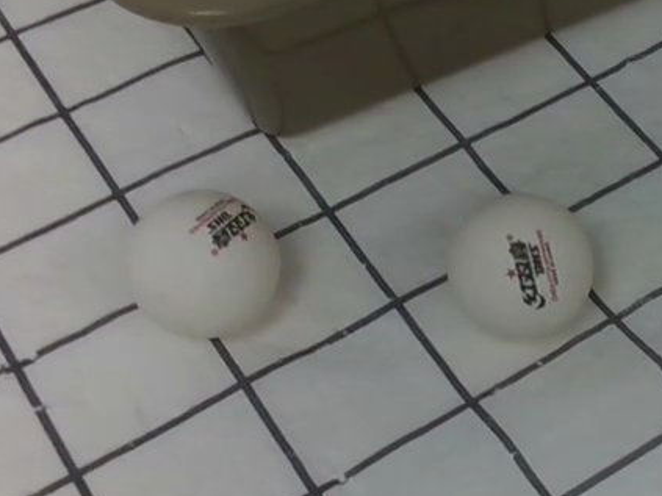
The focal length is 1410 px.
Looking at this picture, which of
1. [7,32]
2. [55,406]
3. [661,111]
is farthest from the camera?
[7,32]

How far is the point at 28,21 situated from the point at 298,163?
0.109 m

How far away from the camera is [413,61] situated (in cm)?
43.4

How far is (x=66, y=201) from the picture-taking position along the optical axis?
0.440 m

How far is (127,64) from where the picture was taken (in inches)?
18.53

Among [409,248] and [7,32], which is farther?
[7,32]

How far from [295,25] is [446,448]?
0.393 feet

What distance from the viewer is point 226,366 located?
39.9 centimetres

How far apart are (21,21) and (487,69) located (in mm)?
153

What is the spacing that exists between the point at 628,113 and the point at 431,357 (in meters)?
0.108

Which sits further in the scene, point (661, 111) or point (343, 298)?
point (661, 111)

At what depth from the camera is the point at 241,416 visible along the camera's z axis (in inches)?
15.30

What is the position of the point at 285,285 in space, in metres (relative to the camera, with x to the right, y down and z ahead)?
(-0.013, 0.011, 0.413)

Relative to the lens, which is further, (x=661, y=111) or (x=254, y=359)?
(x=661, y=111)

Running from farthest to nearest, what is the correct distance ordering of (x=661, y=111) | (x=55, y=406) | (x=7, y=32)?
(x=7, y=32) → (x=661, y=111) → (x=55, y=406)

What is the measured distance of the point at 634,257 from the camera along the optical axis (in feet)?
1.331

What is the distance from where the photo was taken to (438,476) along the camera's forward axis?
1.215 ft

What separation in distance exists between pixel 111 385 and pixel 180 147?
0.085 m

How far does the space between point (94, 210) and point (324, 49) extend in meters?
0.088

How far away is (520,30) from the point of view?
44.7 cm

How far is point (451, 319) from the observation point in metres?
0.400

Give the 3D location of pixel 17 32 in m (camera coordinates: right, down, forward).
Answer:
(-0.099, -0.070, 0.484)

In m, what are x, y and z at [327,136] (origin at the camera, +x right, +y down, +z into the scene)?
(-0.001, -0.034, 0.444)
